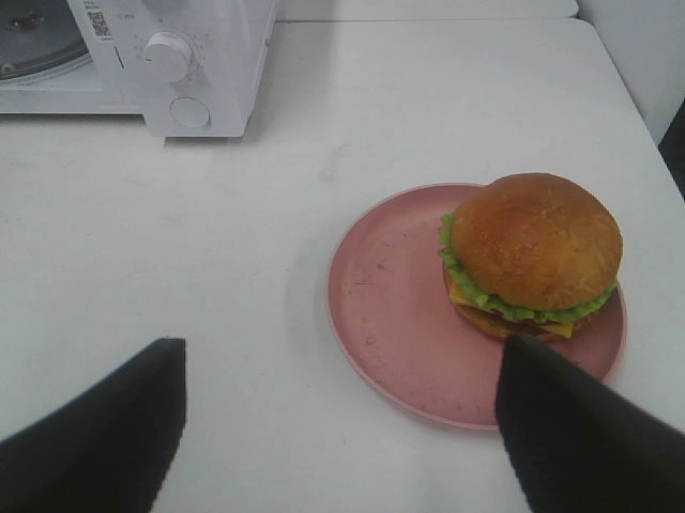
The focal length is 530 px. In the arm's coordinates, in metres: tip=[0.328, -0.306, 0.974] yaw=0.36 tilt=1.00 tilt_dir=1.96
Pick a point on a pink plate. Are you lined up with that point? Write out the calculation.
Pink plate: at (391, 310)
Where the gripper would land if lowered vertically: below the picture
Offset right in the picture ≈ 0.034 m
Offset up in the picture ≈ 0.146 m
Picture right, in the arm's axes = (cos(yaw), sin(yaw)) = (cos(0.36), sin(0.36)) = (0.936, 0.352)
Picture up, in the arm's axes = (-sin(yaw), cos(yaw)) = (-0.352, 0.936)
Move = offset right × picture right + offset up × picture up = 0.034 × (0.936, 0.352) + 0.146 × (-0.352, 0.936) = (-0.020, 0.149) m
New position = tip + move = (0.328, -0.306) + (-0.020, 0.149) = (0.308, -0.157) m
Distance to move = √((-0.020)² + 0.149²) = 0.150 m
Lined up (within 0.02 m)? 0.150 ≥ 0.02, so no
